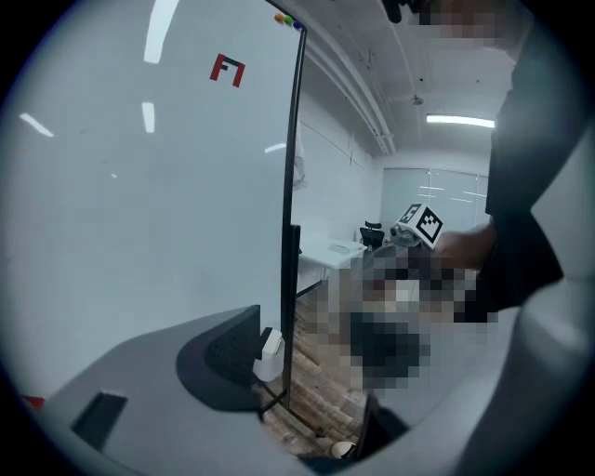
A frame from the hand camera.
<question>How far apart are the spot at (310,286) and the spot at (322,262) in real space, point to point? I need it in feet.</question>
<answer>3.0</answer>
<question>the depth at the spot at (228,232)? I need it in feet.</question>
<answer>0.6</answer>
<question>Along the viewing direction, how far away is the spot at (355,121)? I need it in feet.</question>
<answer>7.2</answer>
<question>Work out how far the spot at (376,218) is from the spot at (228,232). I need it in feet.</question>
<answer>12.2</answer>
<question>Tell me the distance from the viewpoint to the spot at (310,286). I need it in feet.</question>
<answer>6.5</answer>
